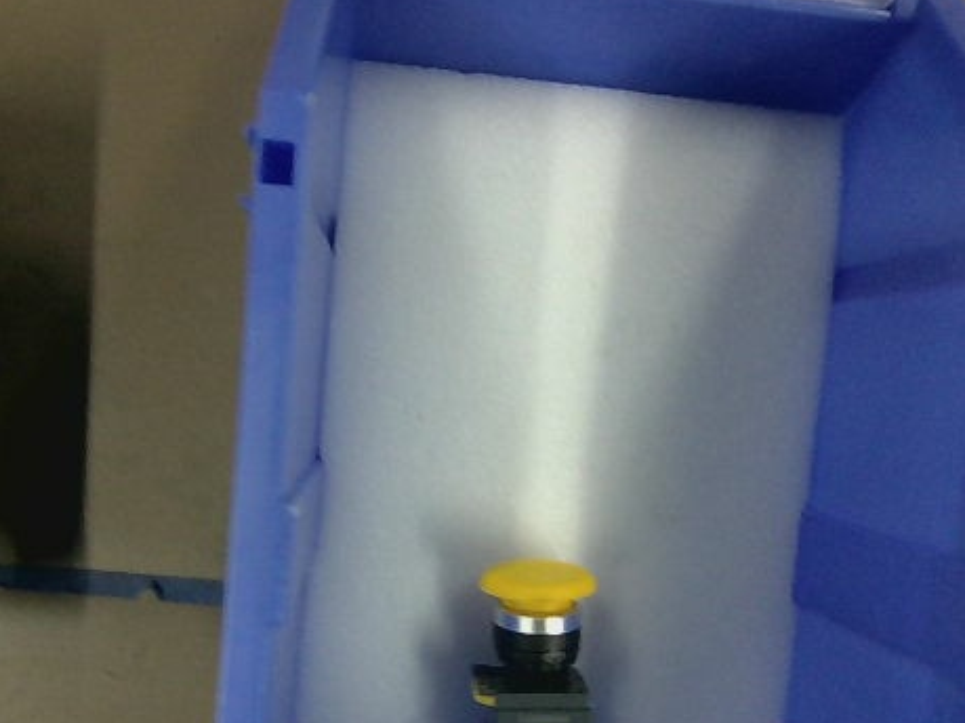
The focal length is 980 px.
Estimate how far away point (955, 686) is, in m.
0.262
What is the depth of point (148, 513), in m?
0.374
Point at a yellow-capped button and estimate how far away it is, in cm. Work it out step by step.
Position in the image: (530, 587)
Endpoints: (482, 588), (596, 588)
Span in the image = 596 - 482 = 114 px
True span ≈ 3.7 cm
Depth = focal length × true span / span in the image = 980 × 3.7 / 114 = 31.8 cm
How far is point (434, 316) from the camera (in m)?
0.338
